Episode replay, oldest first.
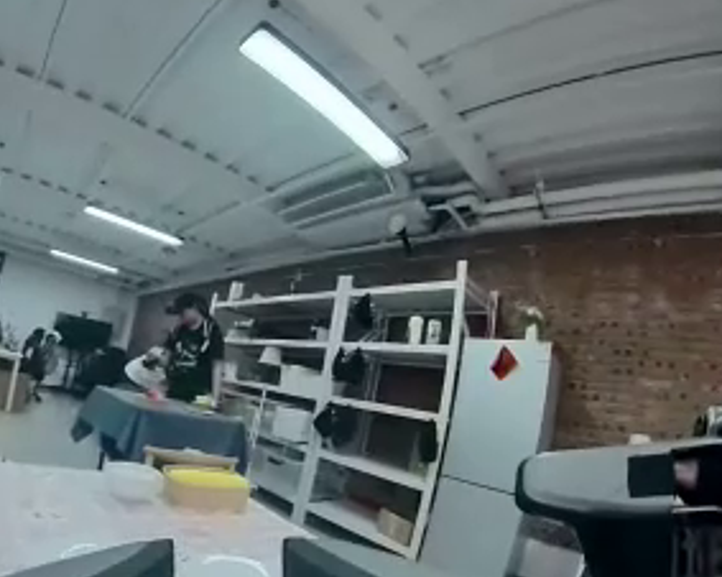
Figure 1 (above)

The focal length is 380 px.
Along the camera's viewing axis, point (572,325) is 2.94 m out.
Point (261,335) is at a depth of 4.13 m.
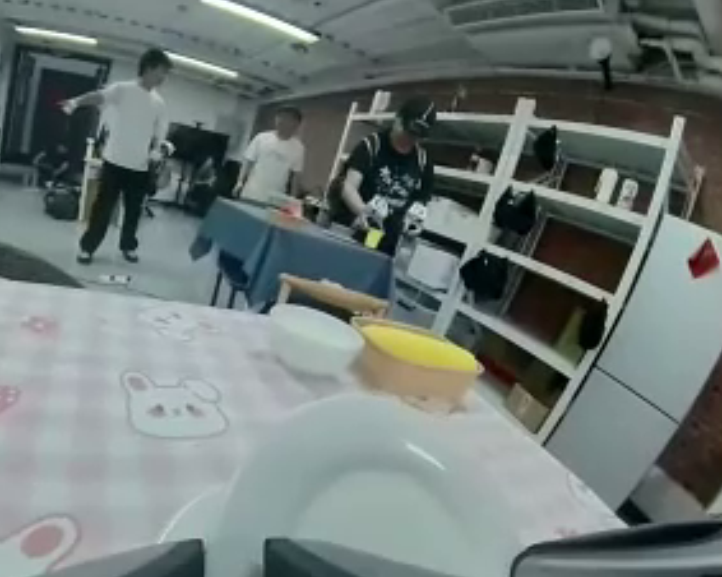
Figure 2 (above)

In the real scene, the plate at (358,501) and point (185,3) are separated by 5.87 m, point to point.
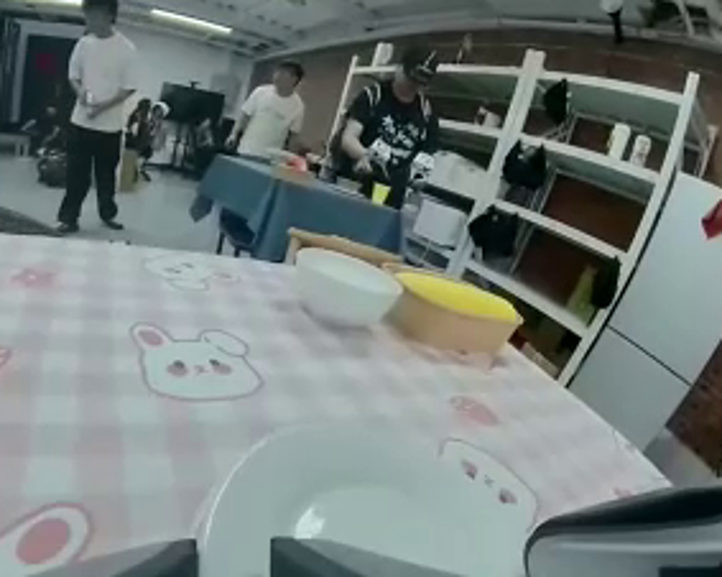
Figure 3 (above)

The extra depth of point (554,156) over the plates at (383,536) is 2.50 m.
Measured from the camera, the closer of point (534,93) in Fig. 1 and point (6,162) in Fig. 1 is point (534,93) in Fig. 1.
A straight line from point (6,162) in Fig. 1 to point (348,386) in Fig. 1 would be 4.66 m long.
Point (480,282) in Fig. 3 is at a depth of 3.29 m.
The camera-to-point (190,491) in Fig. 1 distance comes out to 0.56 m.
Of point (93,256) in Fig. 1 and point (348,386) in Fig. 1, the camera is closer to point (348,386) in Fig. 1.
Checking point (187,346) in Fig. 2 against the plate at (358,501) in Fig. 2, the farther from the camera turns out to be point (187,346) in Fig. 2.
